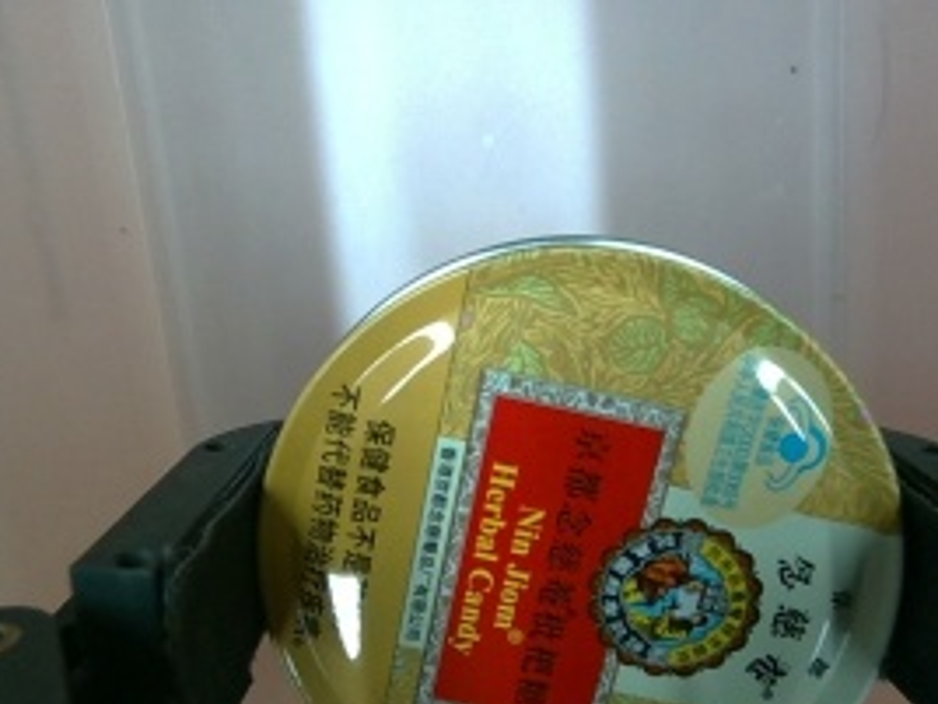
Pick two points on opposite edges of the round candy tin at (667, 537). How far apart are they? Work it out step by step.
Physical span ≈ 6.1 cm
Edges: (264, 537), (897, 537)
Span in pixels = 897 - 264 = 633 px
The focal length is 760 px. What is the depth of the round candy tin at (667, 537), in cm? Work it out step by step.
Depth = focal length * physical span / span in pixels = 760 * 6.1 / 633 = 7.3 cm
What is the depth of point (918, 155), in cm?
15.4
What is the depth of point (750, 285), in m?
0.161
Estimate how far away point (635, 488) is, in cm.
6.9
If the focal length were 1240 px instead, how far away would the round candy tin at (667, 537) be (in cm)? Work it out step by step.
Depth = focal length * physical span / span in pixels = 1240 * 6.1 / 633 = 11.9 cm
